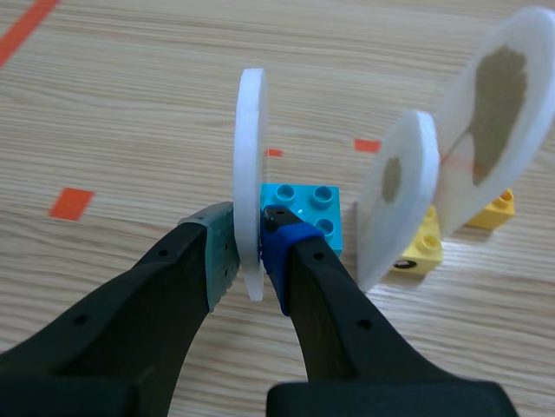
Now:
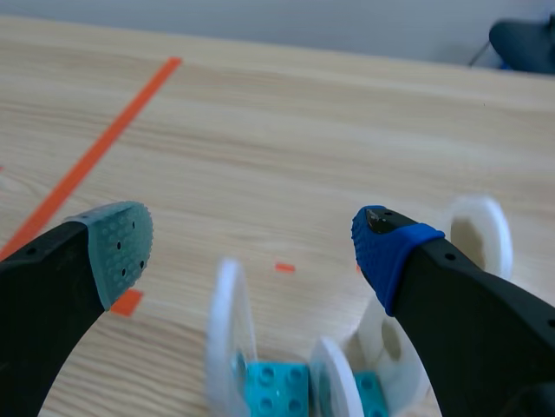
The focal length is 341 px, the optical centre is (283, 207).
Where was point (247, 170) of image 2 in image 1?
[213, 54]
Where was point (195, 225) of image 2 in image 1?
[153, 115]
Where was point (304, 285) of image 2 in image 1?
[294, 171]
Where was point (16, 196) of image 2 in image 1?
out of view
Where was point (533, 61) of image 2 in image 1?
out of view
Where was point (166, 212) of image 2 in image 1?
[114, 102]
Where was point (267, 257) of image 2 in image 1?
hidden
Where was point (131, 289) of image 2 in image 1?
[77, 190]
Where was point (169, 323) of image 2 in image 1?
[130, 224]
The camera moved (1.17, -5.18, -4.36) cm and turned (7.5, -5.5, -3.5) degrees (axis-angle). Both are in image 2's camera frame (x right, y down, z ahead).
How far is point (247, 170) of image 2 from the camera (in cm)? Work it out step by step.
Match in image 1: (213, 54)
Lens distortion: small
Corrected for the turn = (213, 54) rotated by (-7.5, 5.5, 3.5) degrees = (257, 104)
Parallax in y = 104 - 170 = -66 px
Pixels from centre = 104 - 207 = -103 px
Depth = (focal length * move down - pixels from centre * move ahead) / parallax = (341 * (-5.18) - (-103) * (-4.36)) / (-66) = (-1766.38 - 449.08) / (-66) = -2215.46 / (-66) = 33.6 cm
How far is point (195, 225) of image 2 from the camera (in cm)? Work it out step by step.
Match in image 1: (153, 115)
Lens distortion: small
Corrected for the turn = (153, 115) rotated by (-7.5, 5.5, 3.5) degrees = (196, 157)
Parallax in y = 157 - 225 = -68 px
Pixels from centre = 157 - 207 = -50 px
Depth = (focal length * move down - pixels from centre * move ahead) / parallax = (341 * (-5.18) - (-50) * (-4.36)) / (-68) = (-1766.38 - 218) / (-68) = -1984.38 / (-68) = 29.2 cm
